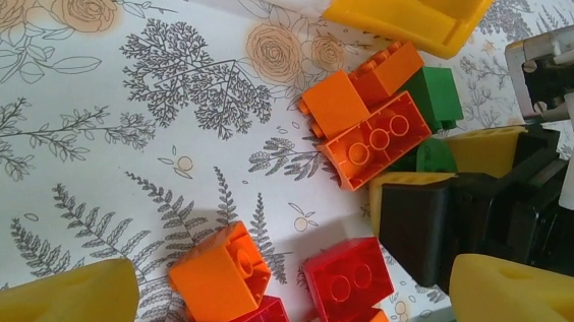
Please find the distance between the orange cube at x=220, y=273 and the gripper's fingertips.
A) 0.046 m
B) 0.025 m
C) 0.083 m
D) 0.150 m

C)

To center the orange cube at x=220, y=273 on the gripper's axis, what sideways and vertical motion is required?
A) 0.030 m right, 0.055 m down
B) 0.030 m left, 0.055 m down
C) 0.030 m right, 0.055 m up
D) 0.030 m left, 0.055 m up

B)

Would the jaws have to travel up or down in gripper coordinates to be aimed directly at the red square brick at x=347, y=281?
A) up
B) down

B)

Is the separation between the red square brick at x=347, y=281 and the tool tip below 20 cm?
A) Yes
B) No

A)

